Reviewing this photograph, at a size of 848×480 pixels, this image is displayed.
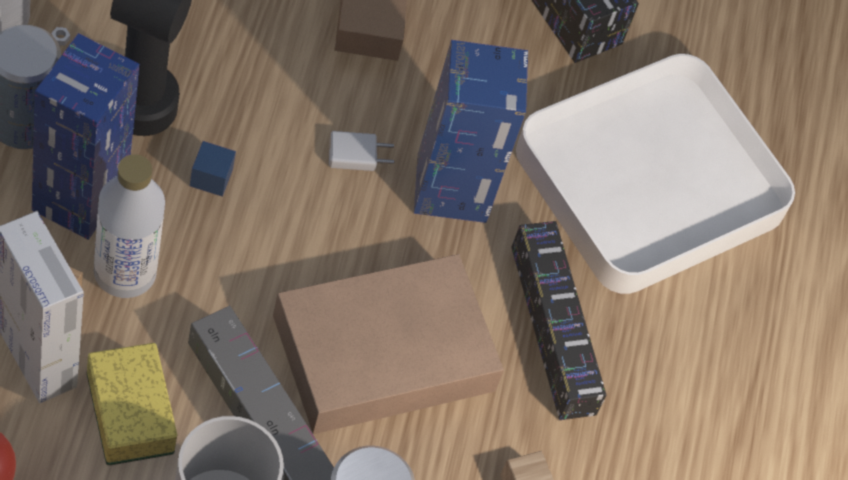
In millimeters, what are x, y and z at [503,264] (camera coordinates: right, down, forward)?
(78, 24, 2230)

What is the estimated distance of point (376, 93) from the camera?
231.0 cm

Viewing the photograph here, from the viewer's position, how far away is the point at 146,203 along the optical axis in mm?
2028

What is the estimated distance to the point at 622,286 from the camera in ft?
7.295

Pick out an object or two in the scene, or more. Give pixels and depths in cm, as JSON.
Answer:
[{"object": "plug", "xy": [355, 151], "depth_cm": 225.1}, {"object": "sponge", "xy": [131, 404], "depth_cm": 204.5}]

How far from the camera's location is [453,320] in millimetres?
2136

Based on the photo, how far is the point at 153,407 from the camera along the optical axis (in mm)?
2047

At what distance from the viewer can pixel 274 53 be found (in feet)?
7.594

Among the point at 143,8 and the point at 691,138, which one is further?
the point at 691,138

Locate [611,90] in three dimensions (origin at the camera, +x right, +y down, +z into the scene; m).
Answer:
(0.192, -0.153, 2.333)

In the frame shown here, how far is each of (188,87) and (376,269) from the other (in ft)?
0.891

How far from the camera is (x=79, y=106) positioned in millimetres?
2001

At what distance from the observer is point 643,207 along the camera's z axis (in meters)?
2.287

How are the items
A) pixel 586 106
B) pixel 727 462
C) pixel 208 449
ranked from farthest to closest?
pixel 586 106
pixel 727 462
pixel 208 449

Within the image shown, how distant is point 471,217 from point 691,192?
234 mm

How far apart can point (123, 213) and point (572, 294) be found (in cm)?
44.1

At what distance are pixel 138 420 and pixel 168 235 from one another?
8.75 inches

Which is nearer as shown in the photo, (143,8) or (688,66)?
(143,8)
